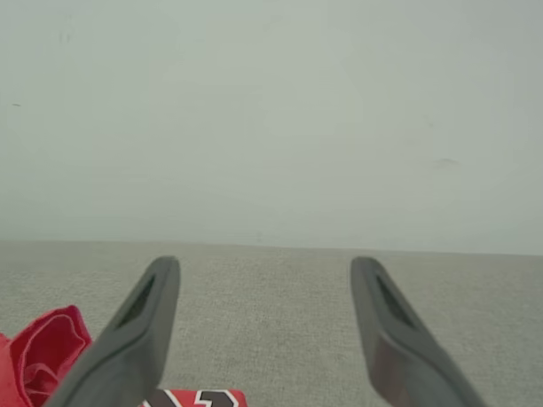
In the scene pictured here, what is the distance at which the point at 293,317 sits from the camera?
364 mm

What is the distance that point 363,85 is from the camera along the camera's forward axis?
61.8 centimetres

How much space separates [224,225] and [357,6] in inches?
14.32

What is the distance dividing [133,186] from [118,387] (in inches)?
26.29

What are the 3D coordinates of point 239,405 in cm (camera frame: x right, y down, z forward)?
(-1.9, 11.6, 23.9)

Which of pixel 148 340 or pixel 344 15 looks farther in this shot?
pixel 344 15

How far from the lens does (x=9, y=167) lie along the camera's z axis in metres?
0.73

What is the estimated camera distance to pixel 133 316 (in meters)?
0.09

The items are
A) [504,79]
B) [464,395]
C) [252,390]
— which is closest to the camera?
[464,395]

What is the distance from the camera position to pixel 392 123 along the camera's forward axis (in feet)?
2.06

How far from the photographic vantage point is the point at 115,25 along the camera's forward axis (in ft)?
2.08

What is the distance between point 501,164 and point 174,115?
18.79 inches

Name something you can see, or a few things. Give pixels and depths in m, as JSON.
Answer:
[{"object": "garment", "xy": [5, 403], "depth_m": 0.191}]

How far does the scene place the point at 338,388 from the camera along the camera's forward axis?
284 millimetres

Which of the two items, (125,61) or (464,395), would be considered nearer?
(464,395)

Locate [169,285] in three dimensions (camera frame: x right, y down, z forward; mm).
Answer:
(-23, 19, 98)

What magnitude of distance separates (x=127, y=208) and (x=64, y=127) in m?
0.16

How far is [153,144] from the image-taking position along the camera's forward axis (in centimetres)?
68.1
